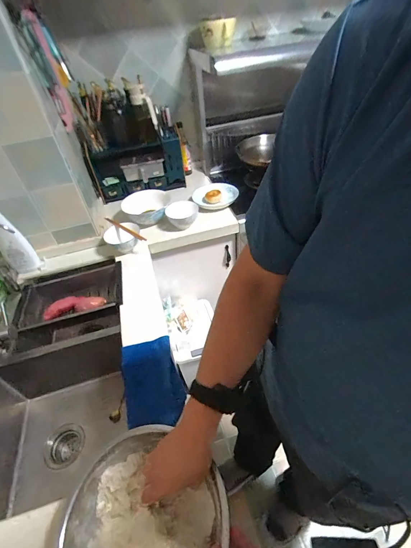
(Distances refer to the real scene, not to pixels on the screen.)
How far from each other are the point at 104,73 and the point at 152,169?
1.827 ft

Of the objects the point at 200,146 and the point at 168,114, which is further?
the point at 200,146

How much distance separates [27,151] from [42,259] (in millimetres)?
375

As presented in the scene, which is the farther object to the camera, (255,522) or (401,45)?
(255,522)

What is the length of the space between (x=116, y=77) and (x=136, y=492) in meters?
1.35

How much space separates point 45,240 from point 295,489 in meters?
1.34

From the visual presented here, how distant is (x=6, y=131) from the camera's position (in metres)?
0.85

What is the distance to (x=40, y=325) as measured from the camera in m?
0.84

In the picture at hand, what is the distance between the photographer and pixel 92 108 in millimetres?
1103

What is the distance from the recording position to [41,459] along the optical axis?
744 mm

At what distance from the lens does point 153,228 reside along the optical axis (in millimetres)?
1070

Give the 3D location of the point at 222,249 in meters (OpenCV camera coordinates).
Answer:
(0.075, -0.106, 1.209)

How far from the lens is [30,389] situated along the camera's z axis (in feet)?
2.82

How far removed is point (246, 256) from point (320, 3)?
56.02 inches

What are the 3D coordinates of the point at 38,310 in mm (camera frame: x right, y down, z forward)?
(-563, 123, 934)

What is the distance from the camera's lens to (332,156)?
229 mm

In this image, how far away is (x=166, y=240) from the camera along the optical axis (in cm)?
104.7

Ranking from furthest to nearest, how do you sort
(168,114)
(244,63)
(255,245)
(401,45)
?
(168,114), (244,63), (255,245), (401,45)

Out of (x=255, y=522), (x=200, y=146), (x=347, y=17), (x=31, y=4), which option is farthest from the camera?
(x=200, y=146)

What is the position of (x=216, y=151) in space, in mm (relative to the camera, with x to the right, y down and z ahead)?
(52, -608, 1370)

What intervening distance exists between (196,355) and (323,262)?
3.051 feet

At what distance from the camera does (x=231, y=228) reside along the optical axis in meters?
1.10

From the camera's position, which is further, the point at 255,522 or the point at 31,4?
the point at 255,522
